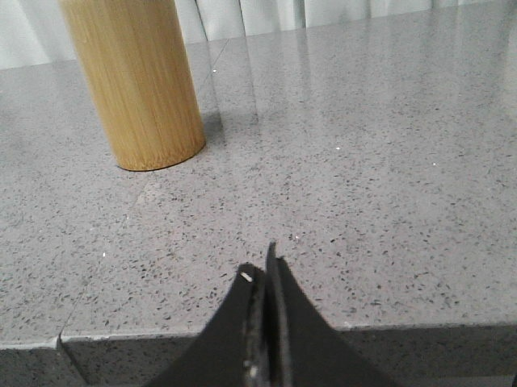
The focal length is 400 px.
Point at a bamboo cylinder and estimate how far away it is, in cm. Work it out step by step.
Location: (141, 81)
Opposite edges: (88, 89), (189, 66)
Size in the image = √((189 − 88)² + (89 − 66)²) = 104 px
Actual size ≈ 7.8 cm
Depth = focal length × actual size / size in the image = 400 × 7.8 / 104 = 30.0 cm
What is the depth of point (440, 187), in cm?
24.7
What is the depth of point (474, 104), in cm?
34.0
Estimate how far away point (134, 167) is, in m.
0.324
